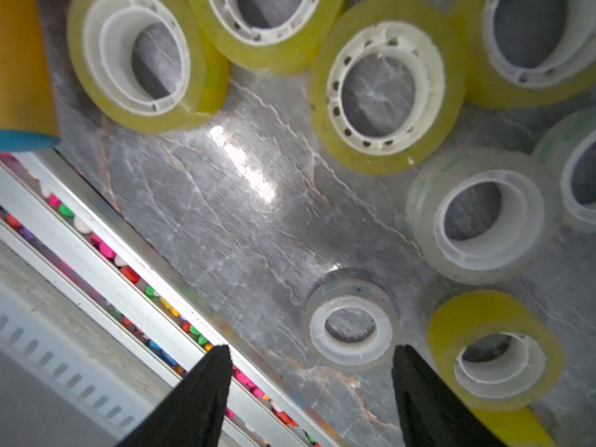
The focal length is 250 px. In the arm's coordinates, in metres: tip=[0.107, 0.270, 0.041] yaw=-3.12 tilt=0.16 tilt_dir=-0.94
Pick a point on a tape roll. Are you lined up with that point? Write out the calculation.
Tape roll: at (401, 30)
Spot straight below the gripper: (315, 311)
Offset right in the picture ~ 0.024 m
Offset up in the picture ~ 0.104 m
Picture right, in the arm's axes = (cos(yaw), sin(yaw)) = (cos(-3.12), sin(-3.12)) = (-1.000, -0.022)
Picture up, in the arm's axes = (-sin(yaw), cos(yaw)) = (0.022, -1.000)
Move = offset right * picture right + offset up * picture up = 0.024 * (-1.000, -0.022) + 0.104 * (0.022, -1.000) = (-0.022, -0.105) m
Target = tip + move = (0.107, 0.270) + (-0.022, -0.105) = (0.085, 0.165) m
Distance to move = sqrt((-0.022)**2 + (-0.105)**2) = 0.107 m
Lined up (within 0.02 m)? 0.107 >= 0.02, so no
